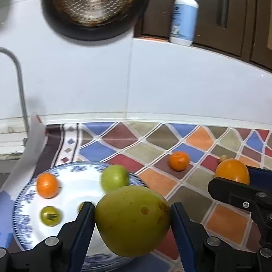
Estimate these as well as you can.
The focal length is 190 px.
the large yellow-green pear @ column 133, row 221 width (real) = 48 mm
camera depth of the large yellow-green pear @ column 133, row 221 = 99 mm
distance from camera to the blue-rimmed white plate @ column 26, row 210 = 240 mm
